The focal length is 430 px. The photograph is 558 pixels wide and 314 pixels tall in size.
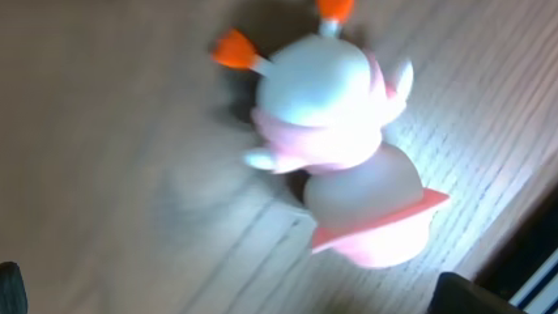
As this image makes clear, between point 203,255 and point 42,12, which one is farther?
point 203,255

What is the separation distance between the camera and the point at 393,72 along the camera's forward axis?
0.207 meters

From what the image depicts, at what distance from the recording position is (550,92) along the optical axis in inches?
9.17

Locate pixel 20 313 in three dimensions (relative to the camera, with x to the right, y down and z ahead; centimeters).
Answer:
(-5.8, 3.5, 8.9)

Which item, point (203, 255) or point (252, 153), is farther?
point (203, 255)

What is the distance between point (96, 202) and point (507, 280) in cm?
23.9

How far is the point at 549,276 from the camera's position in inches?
10.27

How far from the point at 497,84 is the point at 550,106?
0.035m

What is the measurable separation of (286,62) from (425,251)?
5.95 inches

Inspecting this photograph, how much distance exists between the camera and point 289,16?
188 millimetres

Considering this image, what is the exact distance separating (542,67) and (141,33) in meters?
0.196

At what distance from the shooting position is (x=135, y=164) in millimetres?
200

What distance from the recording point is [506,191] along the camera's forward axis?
0.253m

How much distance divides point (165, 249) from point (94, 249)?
0.037 m

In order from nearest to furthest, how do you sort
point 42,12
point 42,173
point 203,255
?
1. point 42,12
2. point 42,173
3. point 203,255

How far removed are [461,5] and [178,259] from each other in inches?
7.38

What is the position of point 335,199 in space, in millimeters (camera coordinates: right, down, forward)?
(24, 19, 192)

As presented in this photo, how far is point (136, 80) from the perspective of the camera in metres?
0.184

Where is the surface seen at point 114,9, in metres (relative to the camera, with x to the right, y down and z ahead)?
(-0.070, -0.062, 0.171)

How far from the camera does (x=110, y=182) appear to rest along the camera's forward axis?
0.659ft

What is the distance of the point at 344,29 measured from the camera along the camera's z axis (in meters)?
0.196

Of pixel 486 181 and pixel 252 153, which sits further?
pixel 486 181

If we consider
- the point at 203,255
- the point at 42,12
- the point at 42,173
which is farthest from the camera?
the point at 203,255
